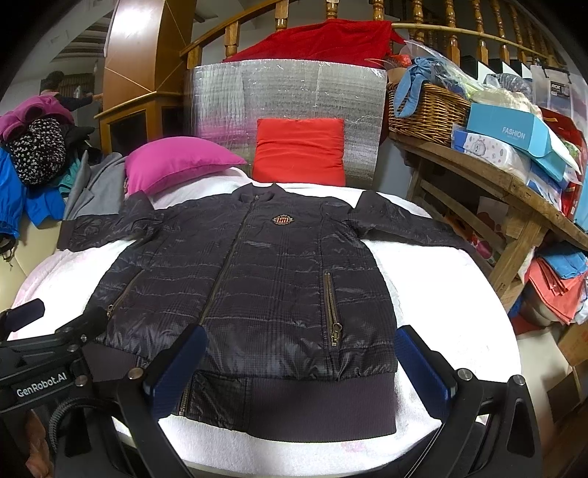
**How far does the spot at (108, 310) lie from the point of view of this shot? (in cm) No need to be exact. Just the number.**
26

**Is the spot at (393, 268) or the spot at (212, 99) the nearer one?**
spot at (393, 268)

**If I'm looking through this camera, how far away is the spot at (264, 310)? (in cm) No need to be exact. Just the number.**
29

**distance the spot at (264, 310) and the spot at (329, 303)
(in cm) No need to be exact. Just the number.**
9

